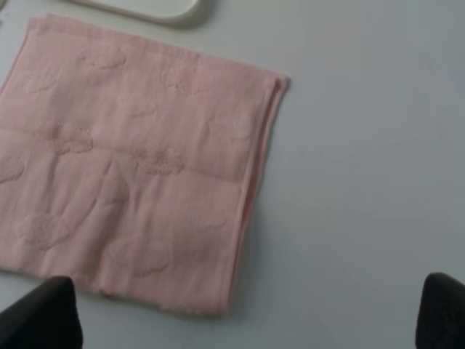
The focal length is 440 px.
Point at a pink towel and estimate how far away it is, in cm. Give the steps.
Position in the image: (131, 167)
Opposite edges: (90, 290), (155, 42)
Size in pixels = √((155 - 90)² + (290 - 42)²) = 256 px
True size ≈ 23.3 cm
Distance = focal length × true size / size in pixels = 440 × 23.3 / 256 = 40.0 cm
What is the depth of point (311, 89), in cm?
42.1
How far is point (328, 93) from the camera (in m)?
0.421
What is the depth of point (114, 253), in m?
0.363
